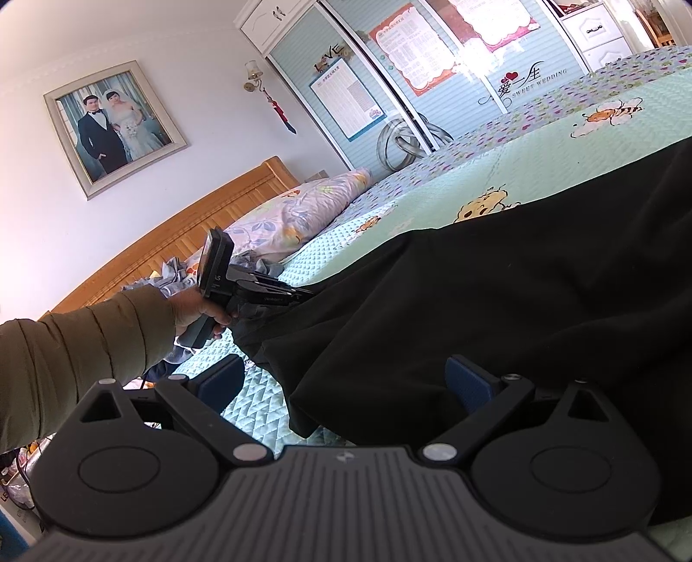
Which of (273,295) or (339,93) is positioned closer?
(273,295)

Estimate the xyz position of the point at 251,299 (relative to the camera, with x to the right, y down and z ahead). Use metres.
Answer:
(-0.129, 0.025, 0.425)

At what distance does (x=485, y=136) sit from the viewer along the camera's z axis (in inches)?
35.63

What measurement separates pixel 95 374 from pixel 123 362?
4.5cm

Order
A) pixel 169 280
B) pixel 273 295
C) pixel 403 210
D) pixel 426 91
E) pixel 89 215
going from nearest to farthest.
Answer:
pixel 273 295, pixel 403 210, pixel 169 280, pixel 89 215, pixel 426 91

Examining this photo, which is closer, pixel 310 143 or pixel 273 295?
pixel 273 295

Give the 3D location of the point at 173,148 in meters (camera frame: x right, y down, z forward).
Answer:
(-1.092, -0.836, 1.708)

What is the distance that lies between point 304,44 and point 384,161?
1.260 meters

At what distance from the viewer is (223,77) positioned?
6.753 feet

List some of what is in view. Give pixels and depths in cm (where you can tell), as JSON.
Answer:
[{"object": "mint bedspread", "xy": [541, 169], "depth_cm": 35.0}, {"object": "black garment", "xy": [498, 302]}]

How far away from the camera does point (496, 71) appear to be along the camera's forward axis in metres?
1.656

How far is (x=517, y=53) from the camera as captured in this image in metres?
1.492

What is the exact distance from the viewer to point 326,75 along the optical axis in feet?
7.476

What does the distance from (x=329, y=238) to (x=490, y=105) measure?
1767 mm

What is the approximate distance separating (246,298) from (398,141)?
231.2 centimetres

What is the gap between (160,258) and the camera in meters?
1.418

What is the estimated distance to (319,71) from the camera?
229.0 centimetres

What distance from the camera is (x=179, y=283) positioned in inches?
41.37
